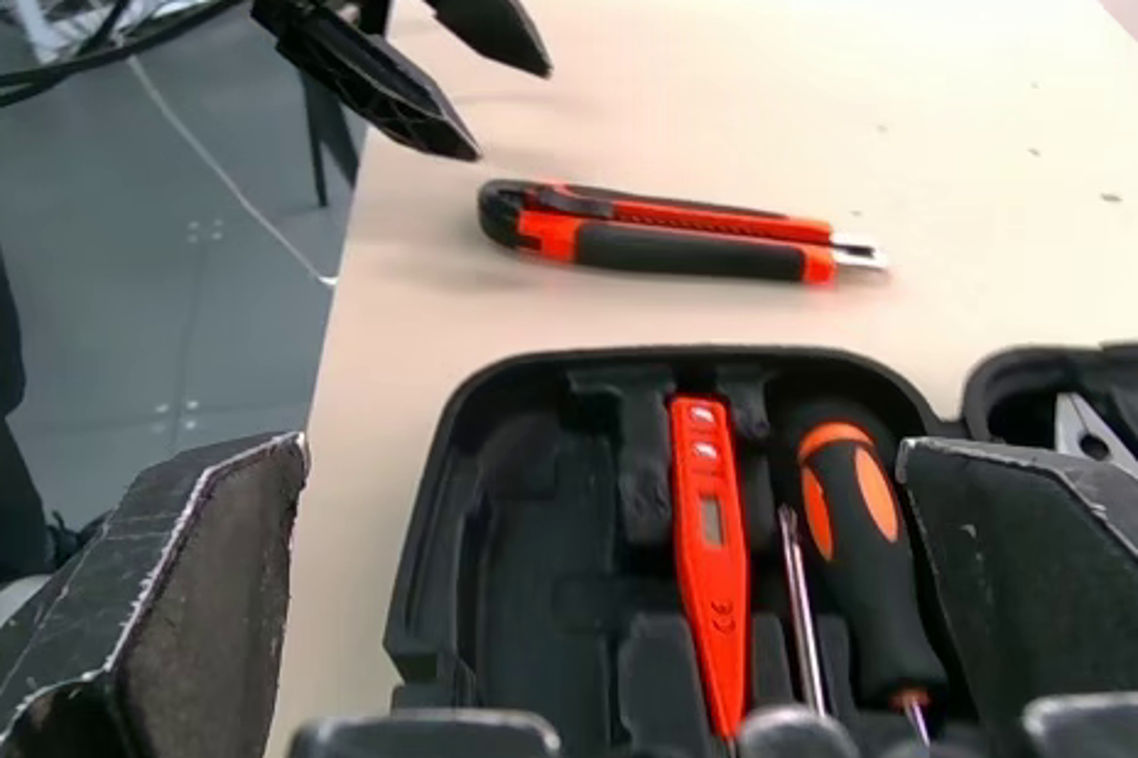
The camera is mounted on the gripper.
**If this photo were rotated 180 degrees, which side would the black-and-orange screwdriver located at (866, 540) be on, left or right?**
left

**Hooking the black-and-orange screwdriver located at (866, 540) and towing it leftward across the picture would take it which way, toward the centre or away from the centre?**
toward the centre

